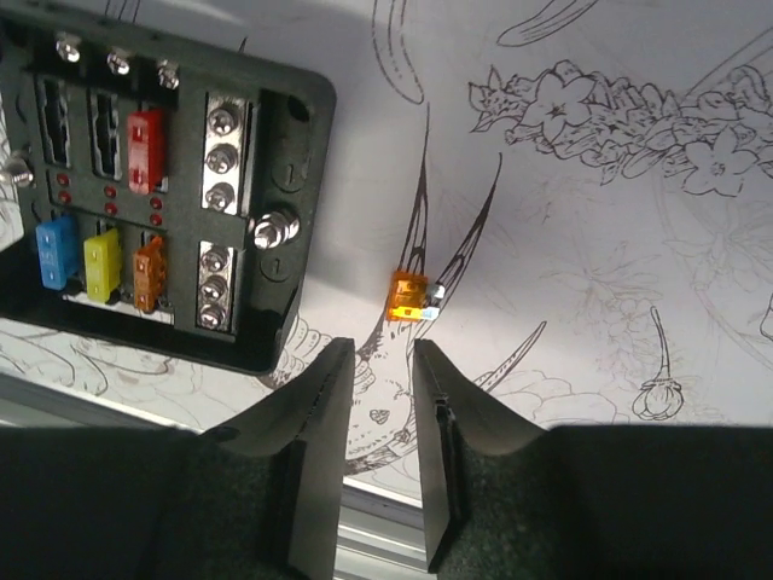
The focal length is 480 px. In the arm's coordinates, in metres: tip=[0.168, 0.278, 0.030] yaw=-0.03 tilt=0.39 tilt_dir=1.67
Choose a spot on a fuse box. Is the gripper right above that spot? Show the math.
Fuse box: at (164, 166)
Where the gripper would land: (378, 310)
Offset right in the image ≈ -0.052 m
Offset up in the image ≈ 0.057 m
Image right, in the arm's axes = (cos(yaw), sin(yaw)) = (cos(-0.03), sin(-0.03)) = (1.000, -0.030)
Image up, in the arm's axes = (-sin(yaw), cos(yaw)) = (0.030, 1.000)
Move = offset right * image right + offset up * image up = -0.052 * (1.000, -0.030) + 0.057 * (0.030, 1.000) = (-0.050, 0.059) m
Target = tip + move = (0.168, 0.278) + (-0.050, 0.059) = (0.118, 0.337) m
Length of the move = sqrt((-0.050)^2 + 0.059^2) = 0.077 m
Lined up (within 0.02 m)? 0.077 >= 0.02, so no
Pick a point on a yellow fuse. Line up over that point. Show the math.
Yellow fuse: at (100, 248)
Where the gripper would land: (378, 310)
Offset right in the image ≈ -0.071 m
Offset up in the image ≈ 0.037 m
Image right, in the arm's axes = (cos(yaw), sin(yaw)) = (cos(-0.03), sin(-0.03)) = (1.000, -0.030)
Image up, in the arm's axes = (-sin(yaw), cos(yaw)) = (0.030, 1.000)
Move = offset right * image right + offset up * image up = -0.071 * (1.000, -0.030) + 0.037 * (0.030, 1.000) = (-0.070, 0.039) m
Target = tip + move = (0.168, 0.278) + (-0.070, 0.039) = (0.098, 0.317) m
Length of the move = sqrt((-0.070)^2 + 0.039^2) = 0.080 m
Lined up already (within 0.02 m)? 0.080 >= 0.02, so no
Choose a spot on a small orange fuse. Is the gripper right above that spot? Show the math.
Small orange fuse: at (149, 259)
Where the gripper would land: (378, 310)
Offset right in the image ≈ -0.059 m
Offset up in the image ≈ 0.034 m
Image right, in the arm's axes = (cos(yaw), sin(yaw)) = (cos(-0.03), sin(-0.03)) = (1.000, -0.030)
Image up, in the arm's axes = (-sin(yaw), cos(yaw)) = (0.030, 1.000)
Move = offset right * image right + offset up * image up = -0.059 * (1.000, -0.030) + 0.034 * (0.030, 1.000) = (-0.058, 0.036) m
Target = tip + move = (0.168, 0.278) + (-0.058, 0.036) = (0.110, 0.314) m
Length of the move = sqrt((-0.058)^2 + 0.036^2) = 0.068 m
Lined up (within 0.02 m)? 0.068 >= 0.02, so no
